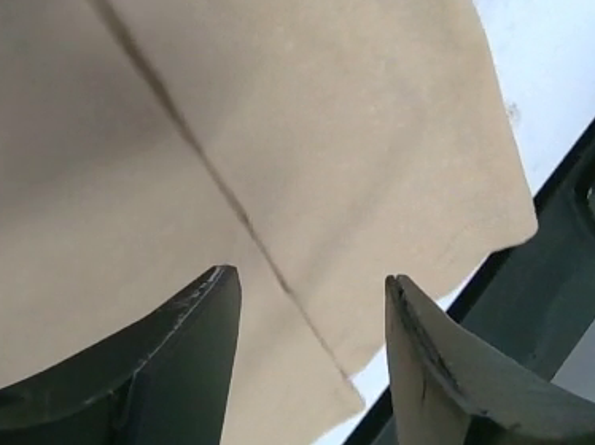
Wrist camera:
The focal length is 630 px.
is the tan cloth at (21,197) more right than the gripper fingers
no
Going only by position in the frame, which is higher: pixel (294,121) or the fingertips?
pixel (294,121)
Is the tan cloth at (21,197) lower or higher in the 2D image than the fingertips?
higher
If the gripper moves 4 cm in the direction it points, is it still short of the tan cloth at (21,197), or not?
no
